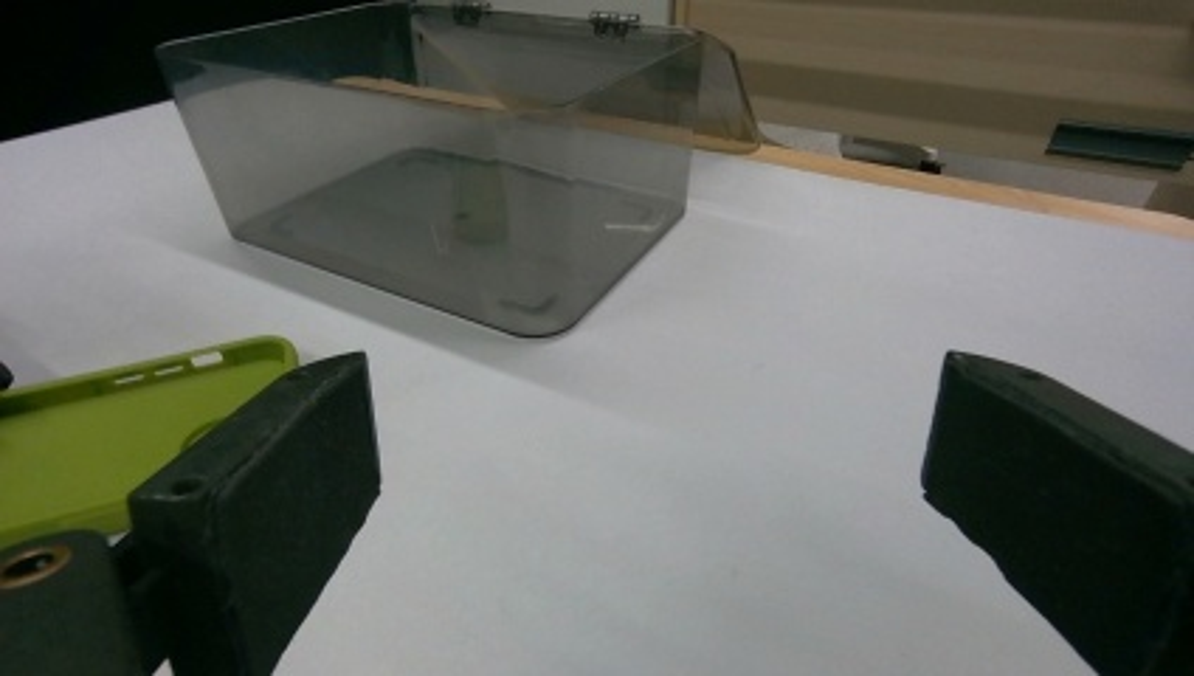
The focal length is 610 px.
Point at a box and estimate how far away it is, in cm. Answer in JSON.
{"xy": [446, 147], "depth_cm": 22.8}
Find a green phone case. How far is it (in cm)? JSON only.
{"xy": [97, 426], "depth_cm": 21.9}
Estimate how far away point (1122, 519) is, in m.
0.065
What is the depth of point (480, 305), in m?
0.267
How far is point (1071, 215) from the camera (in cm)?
40.4
